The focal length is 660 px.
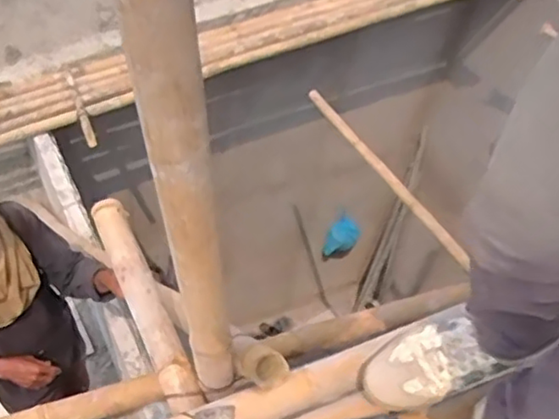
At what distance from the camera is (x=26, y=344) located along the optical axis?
1.813 meters

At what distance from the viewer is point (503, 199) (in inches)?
23.72

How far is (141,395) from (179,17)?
0.746m

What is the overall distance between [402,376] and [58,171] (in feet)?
7.217

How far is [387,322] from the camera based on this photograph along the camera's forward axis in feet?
4.428

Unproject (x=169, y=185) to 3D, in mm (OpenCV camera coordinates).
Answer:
(-102, -22, 612)

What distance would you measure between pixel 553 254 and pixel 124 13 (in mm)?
414

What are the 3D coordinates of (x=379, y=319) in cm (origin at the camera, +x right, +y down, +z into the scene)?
(19.2, 22.1, 134.3)

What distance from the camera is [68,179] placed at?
2.814 metres

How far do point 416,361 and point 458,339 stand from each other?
0.062 metres

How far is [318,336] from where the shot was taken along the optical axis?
1.242 m

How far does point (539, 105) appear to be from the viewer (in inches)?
22.71

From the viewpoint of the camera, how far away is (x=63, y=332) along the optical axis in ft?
6.453

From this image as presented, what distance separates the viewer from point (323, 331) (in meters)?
1.249

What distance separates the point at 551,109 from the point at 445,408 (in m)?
0.551

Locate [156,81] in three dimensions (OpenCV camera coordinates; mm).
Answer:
(-94, -95, 504)

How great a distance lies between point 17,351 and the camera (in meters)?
1.782

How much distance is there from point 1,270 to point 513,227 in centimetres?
141.1
